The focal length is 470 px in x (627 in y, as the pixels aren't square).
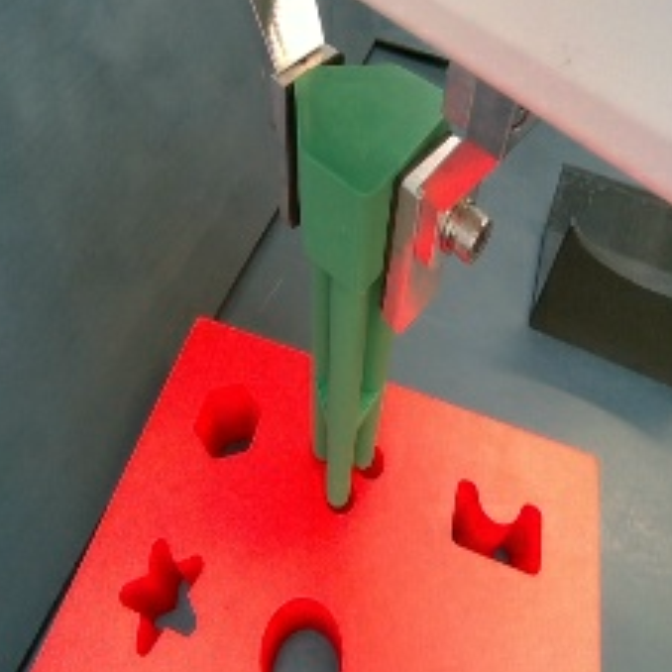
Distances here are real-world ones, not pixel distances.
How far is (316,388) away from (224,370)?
0.292ft

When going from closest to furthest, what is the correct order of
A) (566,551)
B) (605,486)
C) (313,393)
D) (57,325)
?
(313,393) < (566,551) < (57,325) < (605,486)

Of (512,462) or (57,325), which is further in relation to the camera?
(57,325)

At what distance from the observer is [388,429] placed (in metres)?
0.247

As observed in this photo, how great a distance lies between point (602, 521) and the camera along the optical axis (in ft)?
0.908

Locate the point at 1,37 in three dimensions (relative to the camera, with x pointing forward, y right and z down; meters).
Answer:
(0.254, -0.187, -0.125)

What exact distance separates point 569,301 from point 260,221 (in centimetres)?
22.9

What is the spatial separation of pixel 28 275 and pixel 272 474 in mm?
159

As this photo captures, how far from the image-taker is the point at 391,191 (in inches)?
4.67

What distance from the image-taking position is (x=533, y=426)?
305 millimetres

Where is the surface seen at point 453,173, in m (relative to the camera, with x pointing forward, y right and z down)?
(0.112, 0.028, -0.029)

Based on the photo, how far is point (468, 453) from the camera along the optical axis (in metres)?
0.241

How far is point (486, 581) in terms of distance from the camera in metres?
0.212

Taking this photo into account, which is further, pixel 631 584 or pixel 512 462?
pixel 631 584

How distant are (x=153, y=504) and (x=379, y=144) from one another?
0.176m

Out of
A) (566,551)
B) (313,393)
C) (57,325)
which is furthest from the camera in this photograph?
(57,325)

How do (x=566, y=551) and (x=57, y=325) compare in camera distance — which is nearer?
(x=566, y=551)

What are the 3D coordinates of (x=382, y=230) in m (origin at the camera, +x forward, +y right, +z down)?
(0.124, 0.012, -0.021)

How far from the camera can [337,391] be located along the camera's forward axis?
165mm

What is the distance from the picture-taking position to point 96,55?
290 millimetres

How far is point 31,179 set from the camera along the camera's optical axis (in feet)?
0.844

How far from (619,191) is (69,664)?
1.367 feet

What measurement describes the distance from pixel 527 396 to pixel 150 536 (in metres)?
0.241
